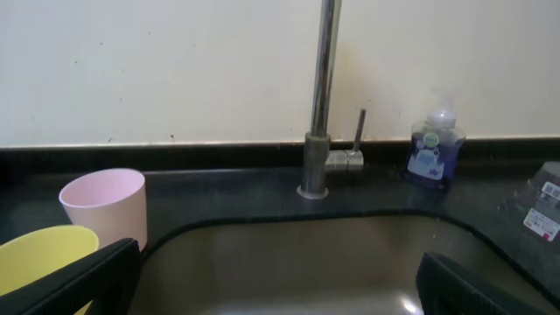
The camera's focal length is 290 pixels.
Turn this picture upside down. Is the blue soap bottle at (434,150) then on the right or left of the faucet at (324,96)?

left

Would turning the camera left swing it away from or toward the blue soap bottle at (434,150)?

away from

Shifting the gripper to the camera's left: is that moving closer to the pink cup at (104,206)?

yes

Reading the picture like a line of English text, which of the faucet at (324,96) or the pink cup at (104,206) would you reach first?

the pink cup

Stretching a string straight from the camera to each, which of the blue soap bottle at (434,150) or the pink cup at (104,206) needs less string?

the pink cup

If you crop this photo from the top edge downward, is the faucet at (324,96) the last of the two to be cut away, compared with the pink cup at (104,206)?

no

